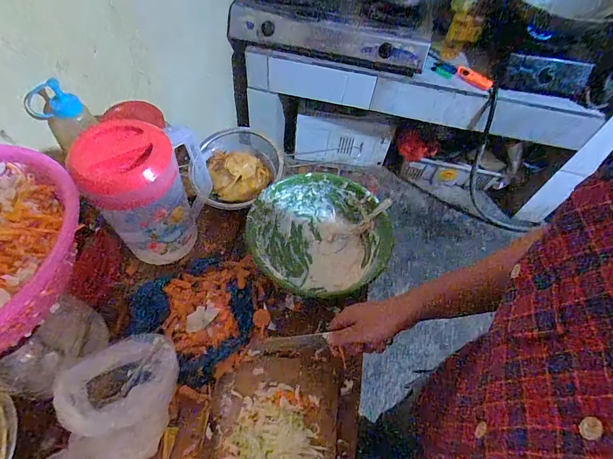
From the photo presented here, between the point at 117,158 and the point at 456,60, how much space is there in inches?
58.53

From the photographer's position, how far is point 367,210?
2.137ft

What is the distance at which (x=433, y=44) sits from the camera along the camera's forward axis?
52.87 inches

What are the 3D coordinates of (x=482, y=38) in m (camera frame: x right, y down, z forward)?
(0.699, -0.761, 1.403)

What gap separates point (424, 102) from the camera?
137.3cm

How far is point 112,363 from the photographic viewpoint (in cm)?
47.8

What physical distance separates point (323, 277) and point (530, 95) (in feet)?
3.948

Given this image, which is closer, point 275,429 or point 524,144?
point 275,429

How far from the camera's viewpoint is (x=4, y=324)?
1.014 ft

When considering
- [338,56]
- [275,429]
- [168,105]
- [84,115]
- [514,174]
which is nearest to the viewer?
[275,429]

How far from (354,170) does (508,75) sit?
0.819 meters

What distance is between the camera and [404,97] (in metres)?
1.383

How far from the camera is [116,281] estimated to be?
1.760 feet

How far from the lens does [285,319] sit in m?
0.582

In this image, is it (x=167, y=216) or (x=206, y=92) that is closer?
(x=167, y=216)

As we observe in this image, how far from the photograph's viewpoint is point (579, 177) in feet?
5.022

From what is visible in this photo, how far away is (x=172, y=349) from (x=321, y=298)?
0.247m

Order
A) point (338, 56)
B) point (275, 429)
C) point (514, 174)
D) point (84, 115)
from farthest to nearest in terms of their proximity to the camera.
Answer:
point (514, 174) → point (338, 56) → point (84, 115) → point (275, 429)

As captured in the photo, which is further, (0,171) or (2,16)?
(2,16)

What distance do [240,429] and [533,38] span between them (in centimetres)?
171.0

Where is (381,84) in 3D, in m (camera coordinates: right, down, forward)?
(0.287, -0.558, 1.360)

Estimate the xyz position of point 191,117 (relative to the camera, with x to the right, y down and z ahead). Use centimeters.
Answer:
(-53.1, -52.0, 163.5)

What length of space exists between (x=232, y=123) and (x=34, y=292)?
1445mm
